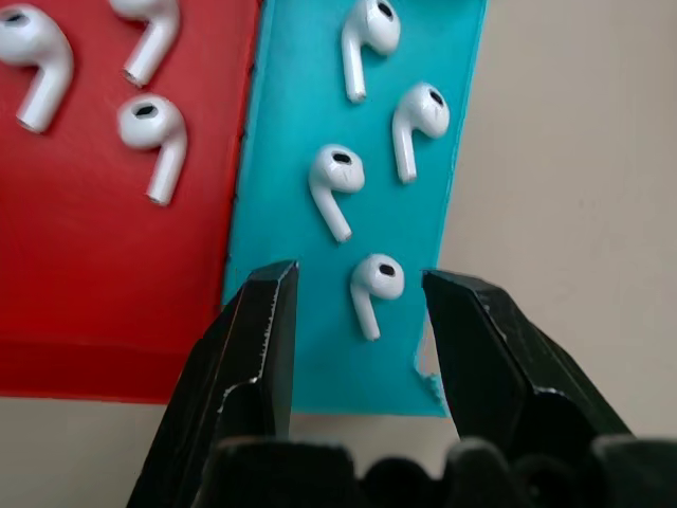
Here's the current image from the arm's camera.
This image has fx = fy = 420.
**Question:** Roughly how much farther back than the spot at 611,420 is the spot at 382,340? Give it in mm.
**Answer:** 88 mm

